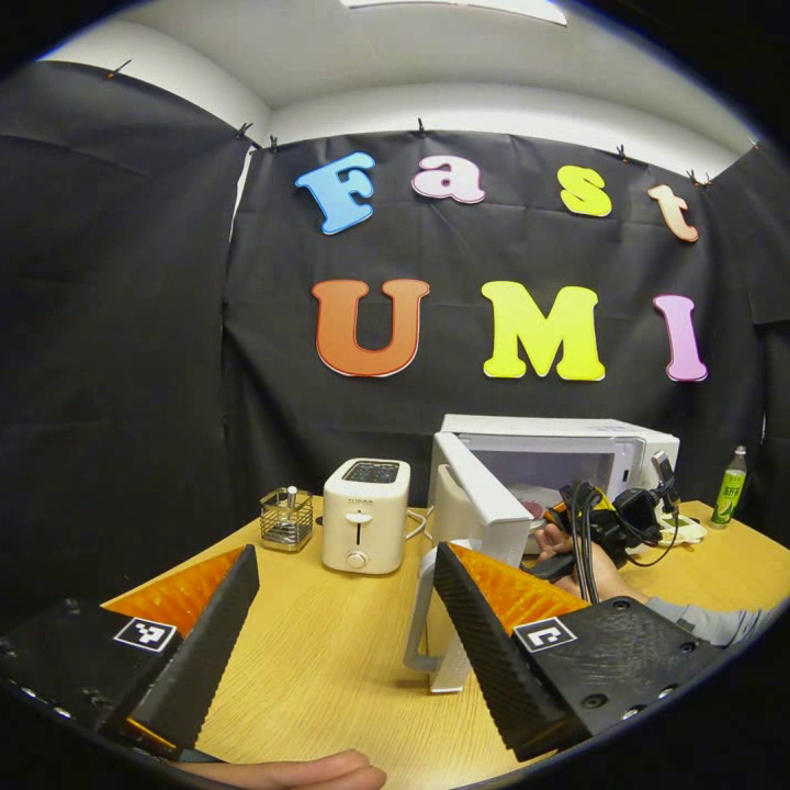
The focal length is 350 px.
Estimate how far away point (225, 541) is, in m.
0.545
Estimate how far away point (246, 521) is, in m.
0.967
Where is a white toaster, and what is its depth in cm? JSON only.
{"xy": [368, 484], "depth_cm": 49.1}
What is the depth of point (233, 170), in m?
0.834
